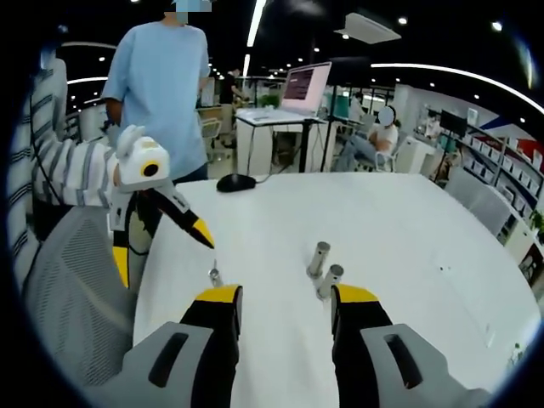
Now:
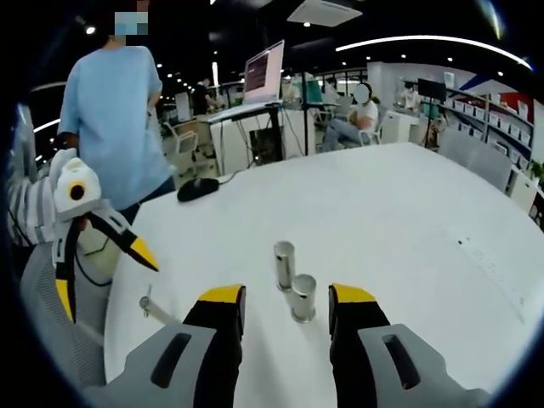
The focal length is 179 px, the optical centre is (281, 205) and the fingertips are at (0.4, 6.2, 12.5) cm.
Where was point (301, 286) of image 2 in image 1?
[335, 271]
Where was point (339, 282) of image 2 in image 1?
[343, 283]
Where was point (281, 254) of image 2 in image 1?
[321, 250]
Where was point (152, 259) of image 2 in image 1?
[211, 239]
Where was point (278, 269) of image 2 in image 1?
[313, 261]
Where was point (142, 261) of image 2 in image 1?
[201, 239]
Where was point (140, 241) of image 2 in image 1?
[202, 222]
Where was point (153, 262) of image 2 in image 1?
[211, 241]
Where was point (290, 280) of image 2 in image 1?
[319, 269]
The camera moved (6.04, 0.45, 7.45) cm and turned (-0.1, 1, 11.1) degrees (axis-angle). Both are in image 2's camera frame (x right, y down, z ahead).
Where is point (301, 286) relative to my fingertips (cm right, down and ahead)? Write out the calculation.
Same point in image 1: (335, 271)
Lens distortion: too large to triangulate
Depth by eye ≈ 12.5 cm
Right of the camera ≈ 1.5 cm
Down from the camera ≈ 6.1 cm
Offset = (right, down, depth) - fingertips = (1.5, 6.1, 12.5) - (0.4, 6.2, 12.5) = (1.1, -0.1, 0.0) cm
Between the fingers? yes
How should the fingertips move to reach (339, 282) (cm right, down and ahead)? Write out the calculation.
Same point in image 1: (343, 283)
Lens distortion: too large to triangulate
Depth by eye ≈ 18.9 cm
Right of the camera ≈ 6.8 cm
Down from the camera ≈ 9.0 cm
Offset = (right, down, depth) - fingertips = (6.8, 9.0, 18.9) - (0.4, 6.2, 12.5) = (6.4, 2.8, 6.4) cm
Between the fingers? no
